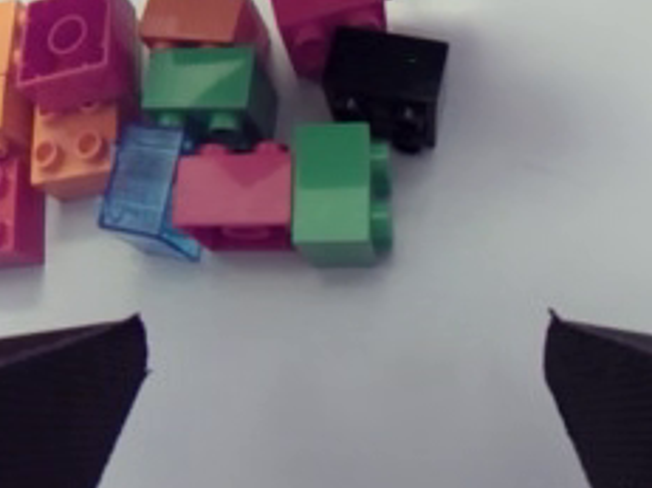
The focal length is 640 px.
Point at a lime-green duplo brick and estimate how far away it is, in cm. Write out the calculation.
Pixel: (342, 159)
Edges: (294, 196), (390, 196)
Apparent size = 390 - 294 = 96 px
Actual size ≈ 2.6 cm
Depth = focal length * actual size / apparent size = 640 * 2.6 / 96 = 17.3 cm
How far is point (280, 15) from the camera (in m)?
0.179
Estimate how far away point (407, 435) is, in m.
0.165
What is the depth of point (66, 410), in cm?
7.6
